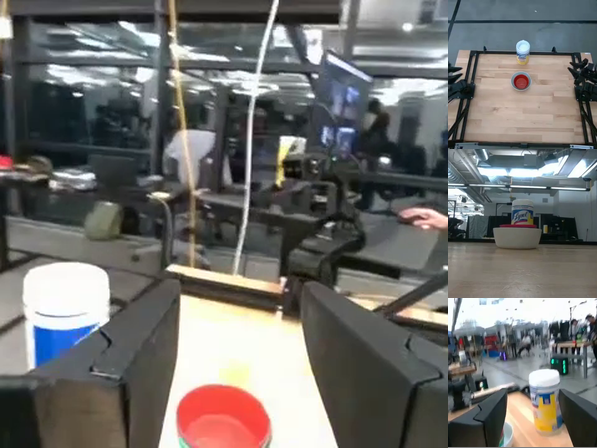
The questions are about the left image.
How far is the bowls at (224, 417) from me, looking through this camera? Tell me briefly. Depth: 0.57 m.
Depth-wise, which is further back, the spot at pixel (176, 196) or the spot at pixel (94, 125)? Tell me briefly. The spot at pixel (94, 125) is deeper.
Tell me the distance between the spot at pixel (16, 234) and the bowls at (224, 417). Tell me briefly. roughly 3.79 m
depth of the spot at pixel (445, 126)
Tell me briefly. 3.30 m, roughly.
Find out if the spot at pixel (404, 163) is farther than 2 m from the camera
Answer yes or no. Yes.
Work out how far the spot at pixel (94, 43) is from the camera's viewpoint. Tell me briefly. Depth: 3.64 m.
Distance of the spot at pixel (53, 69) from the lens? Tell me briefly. Roughly 3.75 m.
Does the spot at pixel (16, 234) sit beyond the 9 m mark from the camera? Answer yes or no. No.
